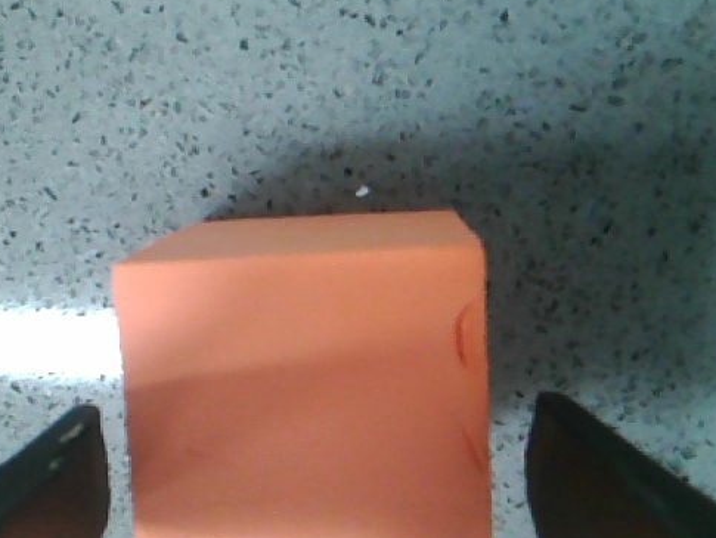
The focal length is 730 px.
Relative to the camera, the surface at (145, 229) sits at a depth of 176 millimetres.
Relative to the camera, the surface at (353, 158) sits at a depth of 173 millimetres.
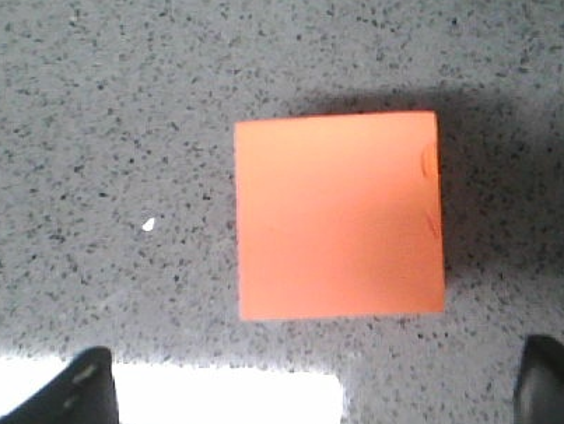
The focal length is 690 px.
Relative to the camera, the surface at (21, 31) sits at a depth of 281 millimetres.
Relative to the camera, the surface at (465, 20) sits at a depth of 259 millimetres.
